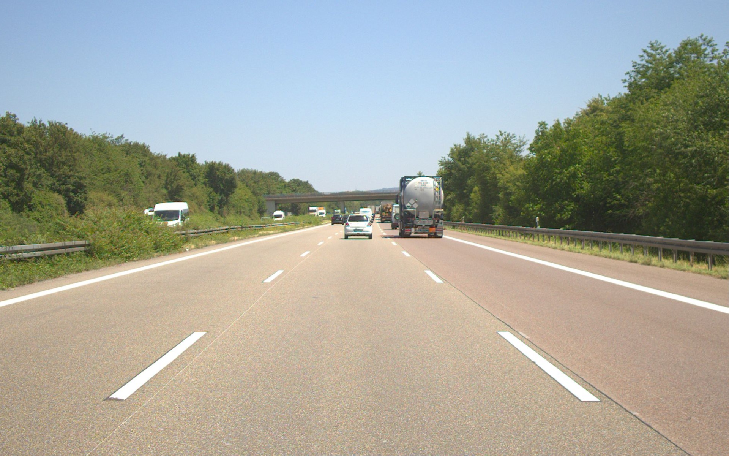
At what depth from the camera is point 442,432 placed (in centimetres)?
909

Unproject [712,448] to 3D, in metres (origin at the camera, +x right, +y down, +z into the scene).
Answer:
(2.27, 1.45, 8.43)

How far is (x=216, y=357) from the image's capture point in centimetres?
1367

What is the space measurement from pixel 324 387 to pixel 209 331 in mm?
5413

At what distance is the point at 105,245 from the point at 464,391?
2968cm

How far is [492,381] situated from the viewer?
11.7 metres

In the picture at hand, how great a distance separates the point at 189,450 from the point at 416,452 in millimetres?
1443

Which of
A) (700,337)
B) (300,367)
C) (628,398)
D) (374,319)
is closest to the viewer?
(628,398)

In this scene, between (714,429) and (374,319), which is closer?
(714,429)

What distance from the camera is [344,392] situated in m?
11.1

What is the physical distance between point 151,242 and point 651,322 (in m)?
28.5

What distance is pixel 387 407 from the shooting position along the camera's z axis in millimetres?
10324

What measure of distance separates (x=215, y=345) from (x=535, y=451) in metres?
6.91

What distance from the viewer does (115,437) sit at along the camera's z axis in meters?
8.80

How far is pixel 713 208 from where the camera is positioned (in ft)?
181

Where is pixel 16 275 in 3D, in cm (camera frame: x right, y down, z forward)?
(-732, 110, 2753)

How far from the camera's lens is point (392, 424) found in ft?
31.2

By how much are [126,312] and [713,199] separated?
39.8 metres

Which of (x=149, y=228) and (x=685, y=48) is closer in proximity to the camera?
(x=149, y=228)

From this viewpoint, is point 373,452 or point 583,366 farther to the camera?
point 583,366

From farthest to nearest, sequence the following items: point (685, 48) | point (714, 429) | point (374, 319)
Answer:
point (685, 48)
point (374, 319)
point (714, 429)

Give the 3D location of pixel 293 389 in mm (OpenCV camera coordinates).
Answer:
(-595, 1427, 11281)

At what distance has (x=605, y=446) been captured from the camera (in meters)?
8.50
